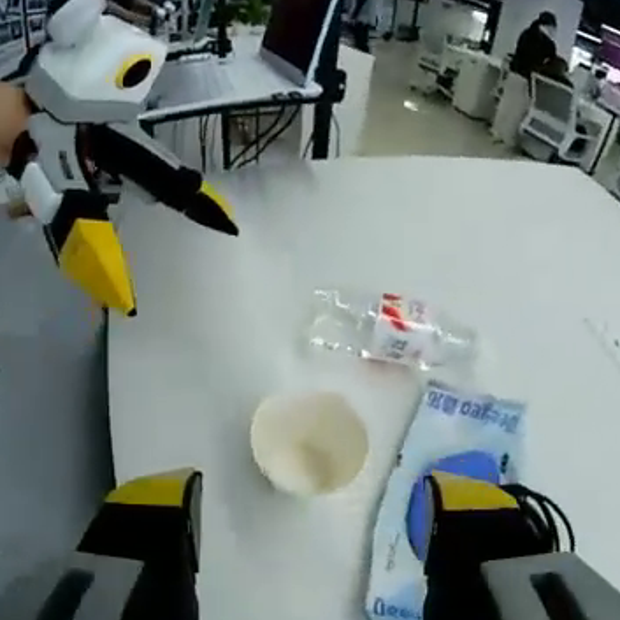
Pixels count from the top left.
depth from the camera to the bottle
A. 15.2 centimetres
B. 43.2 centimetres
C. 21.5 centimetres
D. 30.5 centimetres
D
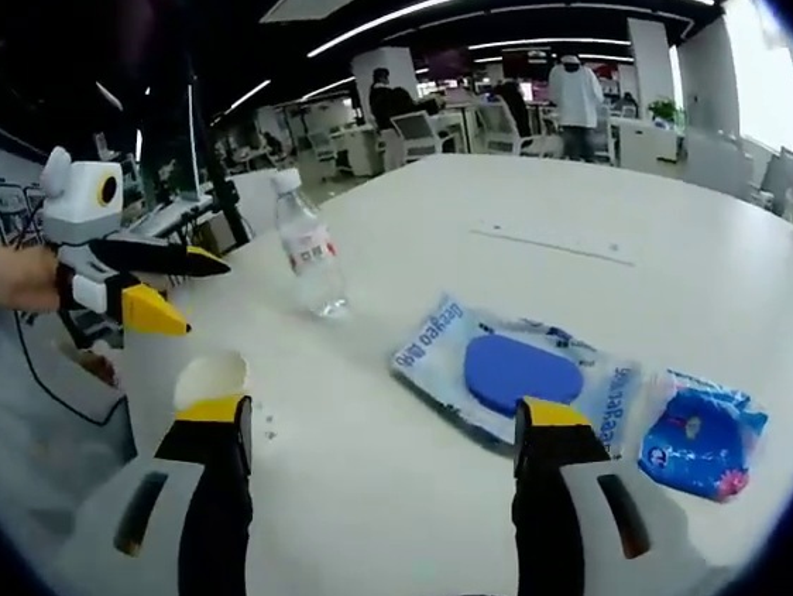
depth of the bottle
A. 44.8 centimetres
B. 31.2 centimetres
B
